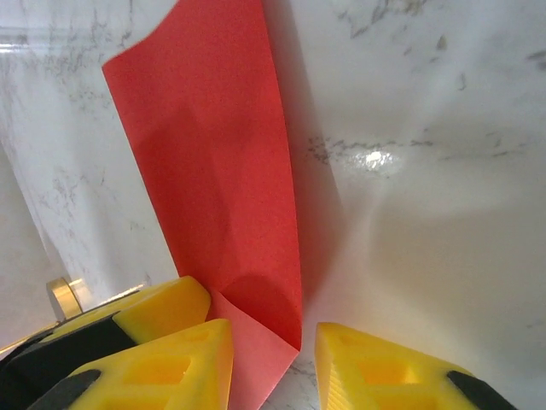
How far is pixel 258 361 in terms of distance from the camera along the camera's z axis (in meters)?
0.129

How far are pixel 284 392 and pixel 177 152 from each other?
10.3cm

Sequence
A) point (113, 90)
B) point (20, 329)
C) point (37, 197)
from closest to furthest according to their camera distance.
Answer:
point (113, 90), point (37, 197), point (20, 329)

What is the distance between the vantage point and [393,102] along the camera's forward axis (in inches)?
2.59

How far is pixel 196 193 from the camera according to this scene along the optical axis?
12.7 cm

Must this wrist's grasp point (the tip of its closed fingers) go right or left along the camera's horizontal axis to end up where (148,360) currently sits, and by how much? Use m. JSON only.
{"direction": "left", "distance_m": 0.027}

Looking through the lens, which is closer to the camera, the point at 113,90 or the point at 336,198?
the point at 336,198

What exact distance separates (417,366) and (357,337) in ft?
0.050

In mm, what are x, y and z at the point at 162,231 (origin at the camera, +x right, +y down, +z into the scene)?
(-52, 11, 160)

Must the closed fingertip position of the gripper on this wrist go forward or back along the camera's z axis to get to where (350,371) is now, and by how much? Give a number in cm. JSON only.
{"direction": "back", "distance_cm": 2.9}

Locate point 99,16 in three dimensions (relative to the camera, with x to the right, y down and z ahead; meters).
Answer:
(-0.076, -0.084, 0.146)

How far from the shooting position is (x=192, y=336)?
80 millimetres

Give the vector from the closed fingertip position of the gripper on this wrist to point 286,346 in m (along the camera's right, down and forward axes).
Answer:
(0.004, 0.011, 0.020)

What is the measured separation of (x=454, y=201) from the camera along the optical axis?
0.208ft

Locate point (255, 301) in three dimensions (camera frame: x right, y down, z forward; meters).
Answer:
(-0.006, 0.033, 0.118)

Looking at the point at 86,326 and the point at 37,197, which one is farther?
the point at 37,197

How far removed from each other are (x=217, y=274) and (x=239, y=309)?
1.6cm

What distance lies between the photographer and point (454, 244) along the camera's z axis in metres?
0.066

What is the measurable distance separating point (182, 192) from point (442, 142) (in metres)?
0.100

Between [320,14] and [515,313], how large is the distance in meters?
0.071

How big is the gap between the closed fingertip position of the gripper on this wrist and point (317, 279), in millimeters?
20

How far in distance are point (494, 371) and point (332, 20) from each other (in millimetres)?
80

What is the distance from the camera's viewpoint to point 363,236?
0.265ft

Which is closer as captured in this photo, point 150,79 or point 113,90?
point 150,79

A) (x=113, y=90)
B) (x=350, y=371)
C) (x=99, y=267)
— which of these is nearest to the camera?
(x=350, y=371)

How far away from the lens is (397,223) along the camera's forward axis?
7.3 cm

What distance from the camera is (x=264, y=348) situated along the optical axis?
0.123 meters
